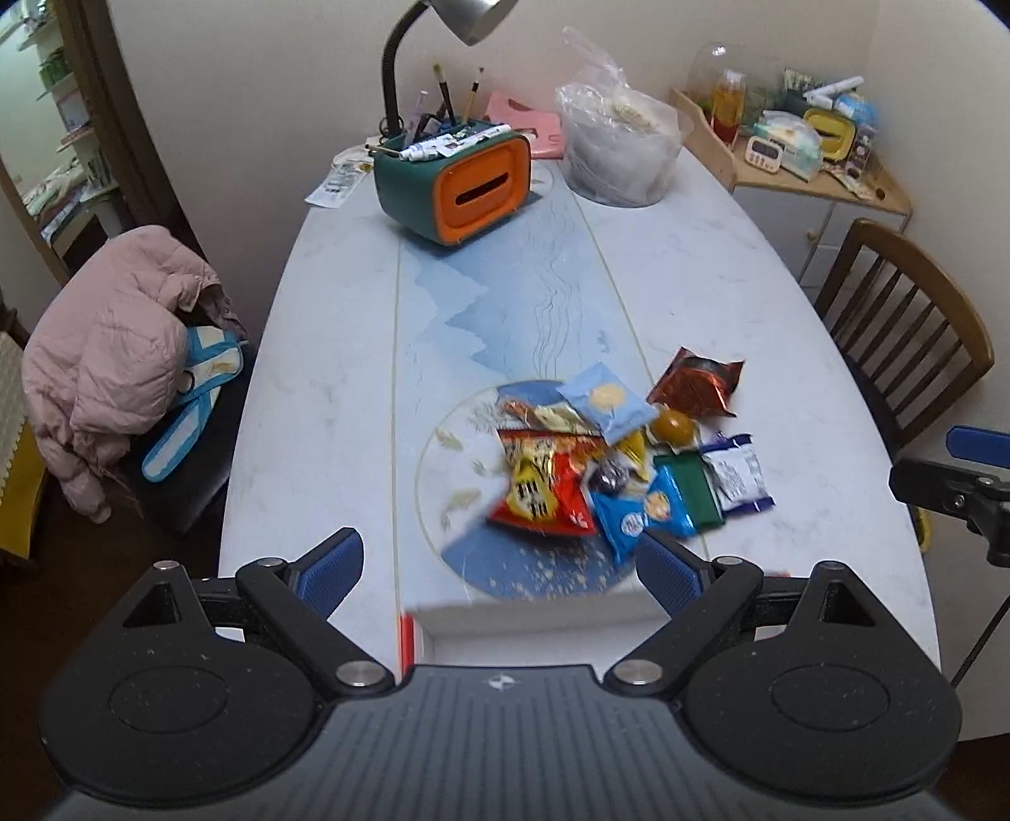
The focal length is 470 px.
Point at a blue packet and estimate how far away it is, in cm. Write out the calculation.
Location: (594, 391)
Edge pixels: (587, 421), (625, 385)
Span in the image = √((625 − 587)² + (421 − 385)²) = 52 px
True span ≈ 5.1 cm
Depth = focal length × true span / span in the image = 470 × 5.1 / 52 = 46.1 cm
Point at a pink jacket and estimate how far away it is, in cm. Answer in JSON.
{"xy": [106, 352], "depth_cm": 68.7}
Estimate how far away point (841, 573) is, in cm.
7.8
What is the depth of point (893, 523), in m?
0.406
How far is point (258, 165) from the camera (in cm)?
92.4
